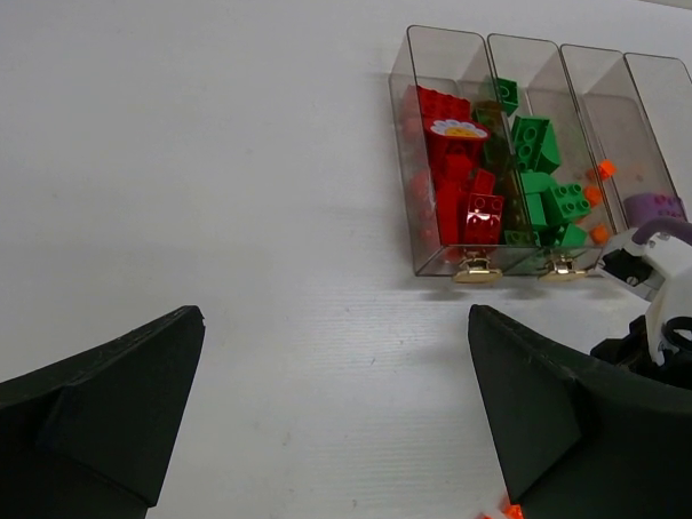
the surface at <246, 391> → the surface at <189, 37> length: 0.334 m.
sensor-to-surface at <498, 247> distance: 0.334 m.
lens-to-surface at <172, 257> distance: 0.347 m.
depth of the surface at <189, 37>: 0.428 m.
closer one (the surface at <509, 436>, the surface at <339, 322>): The surface at <509, 436>.
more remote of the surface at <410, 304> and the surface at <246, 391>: The surface at <410, 304>.
